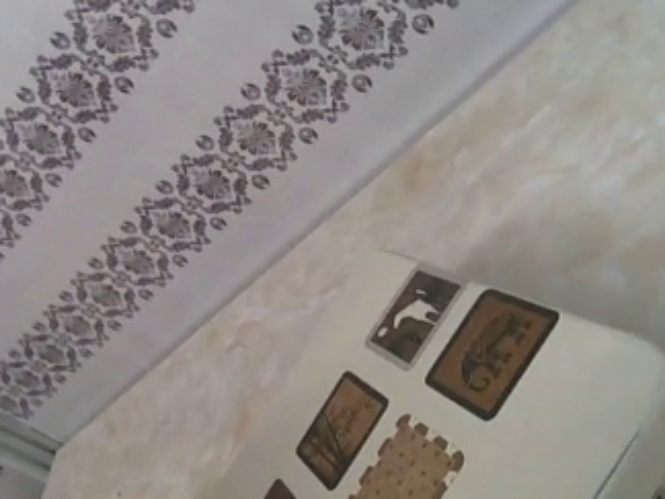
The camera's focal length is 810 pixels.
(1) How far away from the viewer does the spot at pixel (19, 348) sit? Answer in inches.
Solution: About 32.3 inches
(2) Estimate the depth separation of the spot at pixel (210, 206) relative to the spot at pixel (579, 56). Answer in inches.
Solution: About 8.0 inches
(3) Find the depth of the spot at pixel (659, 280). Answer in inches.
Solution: About 13.6 inches
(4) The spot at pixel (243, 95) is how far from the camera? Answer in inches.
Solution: About 24.2 inches
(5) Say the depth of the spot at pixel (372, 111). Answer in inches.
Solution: About 24.3 inches
